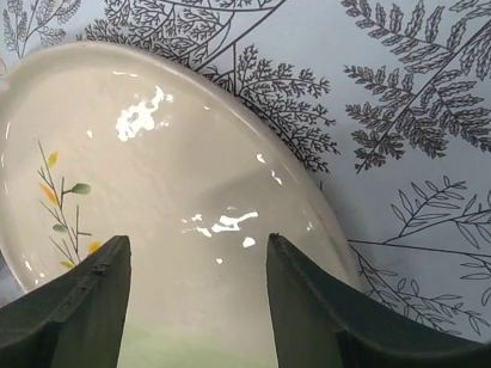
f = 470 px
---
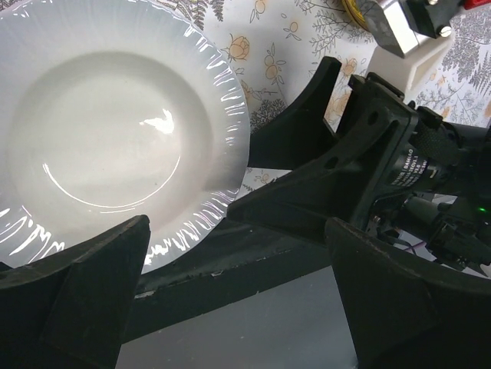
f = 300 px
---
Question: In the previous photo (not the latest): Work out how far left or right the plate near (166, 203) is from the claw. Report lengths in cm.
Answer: Left 1.4 centimetres

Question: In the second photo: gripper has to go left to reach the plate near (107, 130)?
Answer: Yes

